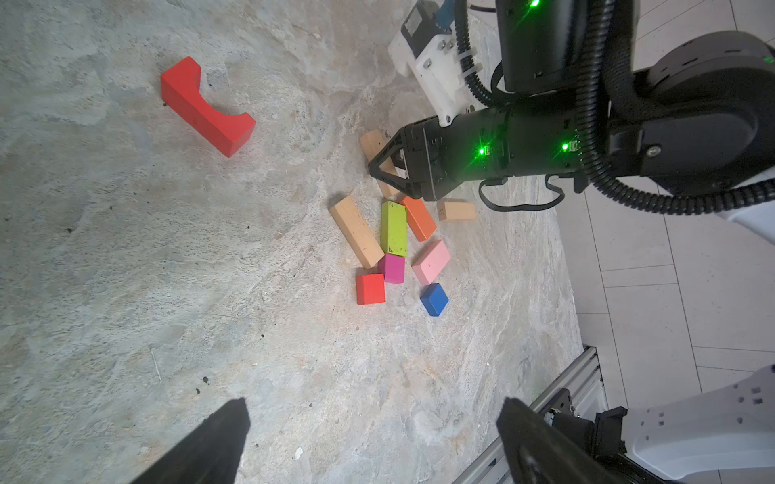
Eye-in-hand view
Does the magenta cube at (391, 263) appear on the right-hand side relative to the gripper?
yes
Should you shift left or right to be lined up with the blue cube at (434, 299)? Tell me briefly.
The answer is right.
How much further along its pointing direction must the tool tip go to reach the level of the blue cube at (434, 299)? Tell me briefly.
0.229 metres along the approach axis.
How long is a straight line from the fingertips to the red cube at (369, 284)? Tell me briefly.
Something like 0.203 metres.
Along the approach vector, what's the offset from the TCP to the magenta cube at (391, 263)? Tell me briefly.
The magenta cube at (391, 263): 0.220 metres.
